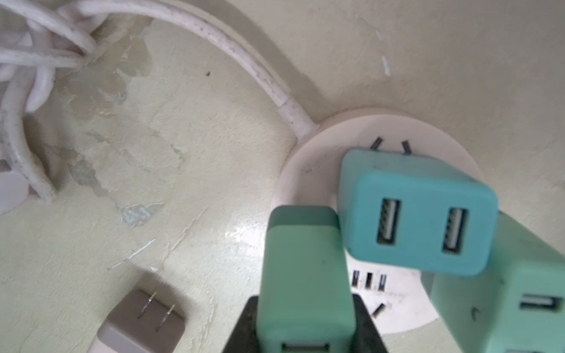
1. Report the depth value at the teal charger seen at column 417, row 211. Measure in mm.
About 78 millimeters.
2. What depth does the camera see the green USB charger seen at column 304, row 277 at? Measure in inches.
About 3.3 inches.
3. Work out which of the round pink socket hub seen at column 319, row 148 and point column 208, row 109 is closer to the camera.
The round pink socket hub seen at column 319, row 148.
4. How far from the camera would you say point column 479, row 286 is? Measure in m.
About 0.088 meters.
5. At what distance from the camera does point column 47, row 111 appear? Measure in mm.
About 168 millimeters.
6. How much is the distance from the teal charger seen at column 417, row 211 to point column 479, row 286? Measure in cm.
About 3.5 centimeters.
